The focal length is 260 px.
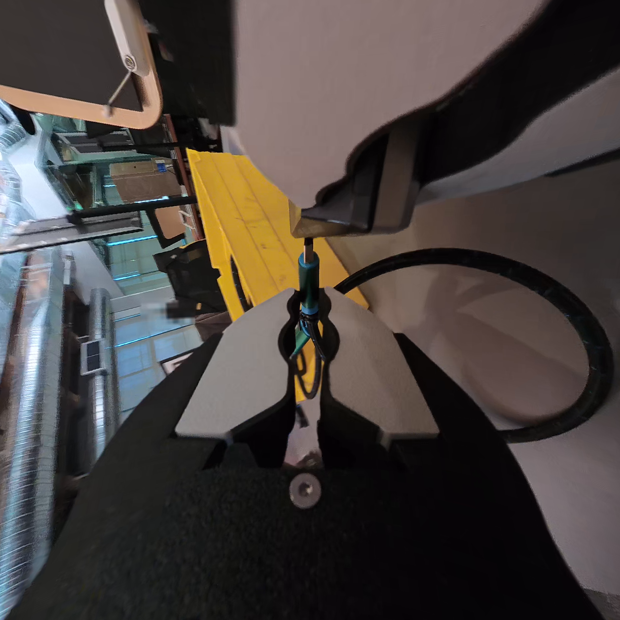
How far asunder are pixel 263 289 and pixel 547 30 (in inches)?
7.86

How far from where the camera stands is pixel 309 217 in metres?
0.09

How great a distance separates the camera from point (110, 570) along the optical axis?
4.0 centimetres

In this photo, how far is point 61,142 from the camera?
16.144 ft

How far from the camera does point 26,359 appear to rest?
10.094 feet

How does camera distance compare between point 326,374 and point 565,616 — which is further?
point 326,374

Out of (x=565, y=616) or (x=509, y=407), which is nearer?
(x=565, y=616)

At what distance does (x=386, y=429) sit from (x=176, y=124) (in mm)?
2621

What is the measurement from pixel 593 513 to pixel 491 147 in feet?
0.59

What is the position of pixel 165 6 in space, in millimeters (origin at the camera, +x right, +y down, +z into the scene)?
(-13, -28, 24)

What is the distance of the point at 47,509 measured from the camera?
2.52m

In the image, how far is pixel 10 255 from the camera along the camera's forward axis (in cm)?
336.0

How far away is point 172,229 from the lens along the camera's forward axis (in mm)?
2657

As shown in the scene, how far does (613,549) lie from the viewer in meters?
0.12

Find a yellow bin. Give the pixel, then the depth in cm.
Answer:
(241, 214), 27.0 cm

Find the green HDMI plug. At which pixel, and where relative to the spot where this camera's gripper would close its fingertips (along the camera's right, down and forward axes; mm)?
(308,275), offset (1, -7, -13)

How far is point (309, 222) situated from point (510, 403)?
15.2cm

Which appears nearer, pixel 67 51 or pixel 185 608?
pixel 185 608

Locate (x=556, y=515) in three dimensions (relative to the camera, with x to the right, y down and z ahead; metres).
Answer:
(0.135, 0.112, 0.142)
